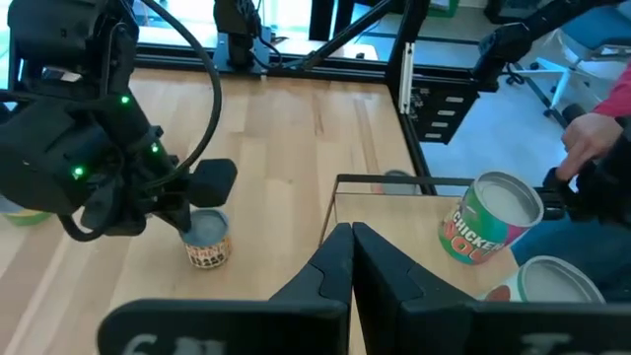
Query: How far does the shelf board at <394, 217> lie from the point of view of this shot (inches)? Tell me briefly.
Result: The shelf board at <394, 217> appears at a camera distance of 14.3 inches.
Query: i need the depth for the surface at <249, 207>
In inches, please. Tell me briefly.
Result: The camera sees the surface at <249, 207> at a depth of 20.5 inches.
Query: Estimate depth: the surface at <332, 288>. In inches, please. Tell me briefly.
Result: The surface at <332, 288> has a depth from the camera of 2.5 inches.
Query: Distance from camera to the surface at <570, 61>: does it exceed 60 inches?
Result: yes
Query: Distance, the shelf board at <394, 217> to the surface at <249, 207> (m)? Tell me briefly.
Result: distance from the shelf board at <394, 217> to the surface at <249, 207> is roughly 0.253 metres
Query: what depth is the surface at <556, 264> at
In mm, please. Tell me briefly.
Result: The estimated depth of the surface at <556, 264> from the camera is 258 millimetres.
